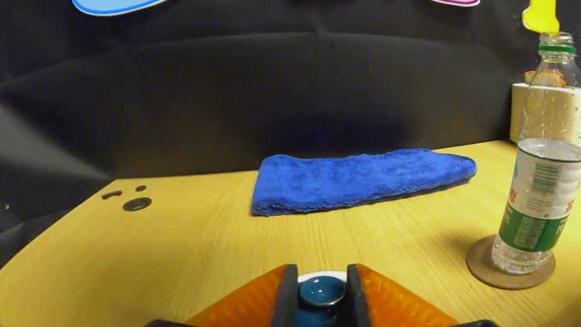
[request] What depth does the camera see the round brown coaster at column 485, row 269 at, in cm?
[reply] Roughly 18.2 cm from the viewpoint.
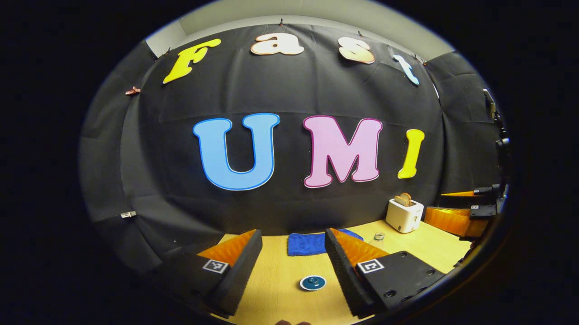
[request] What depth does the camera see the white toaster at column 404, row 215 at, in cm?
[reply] Roughly 49.9 cm from the viewpoint.
